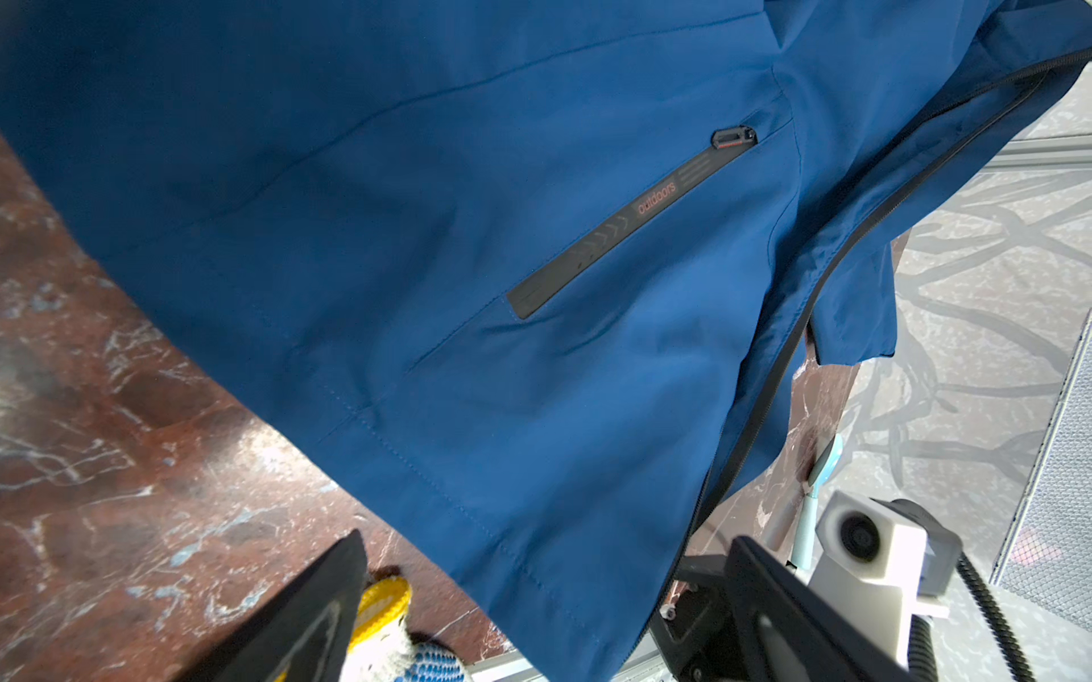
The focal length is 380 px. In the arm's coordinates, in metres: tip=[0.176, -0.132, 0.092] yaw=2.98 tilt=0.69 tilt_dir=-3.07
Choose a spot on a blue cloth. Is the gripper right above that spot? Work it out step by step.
Blue cloth: pixel (320, 171)
Spot straight below the gripper: (427, 439)
Offset right in the image ≈ -0.021 m
Offset up in the image ≈ 0.086 m
Image right, in the arm's axes = (cos(yaw), sin(yaw)) = (cos(2.98), sin(2.98)) = (-0.987, 0.161)
Image up, in the arm's axes = (-sin(yaw), cos(yaw)) = (-0.161, -0.987)
Move = offset right * image right + offset up * image up = -0.021 * (-0.987, 0.161) + 0.086 * (-0.161, -0.987) = (0.007, -0.088) m
New position = tip + move = (0.176, -0.132) + (0.007, -0.088) = (0.183, -0.220) m
Length of the move = sqrt(0.007^2 + (-0.088)^2) = 0.088 m
Lined up (within 0.02 m)? 0.088 >= 0.02, so no
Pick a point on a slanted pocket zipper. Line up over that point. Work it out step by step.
Slanted pocket zipper: pixel (733, 140)
Spot straight below the gripper: (427, 439)
Offset right in the image ≈ 0.184 m
Offset up in the image ≈ 0.110 m
Image right, in the arm's axes = (cos(yaw), sin(yaw)) = (cos(2.98), sin(2.98)) = (-0.987, 0.161)
Image up, in the arm's axes = (-sin(yaw), cos(yaw)) = (-0.161, -0.987)
Move = offset right * image right + offset up * image up = 0.184 * (-0.987, 0.161) + 0.110 * (-0.161, -0.987) = (-0.199, -0.079) m
New position = tip + move = (0.176, -0.132) + (-0.199, -0.079) = (-0.023, -0.211) m
Length of the move = sqrt((-0.199)^2 + (-0.079)^2) = 0.214 m
Lined up before the move (within 0.02 m)? 0.214 >= 0.02, so no
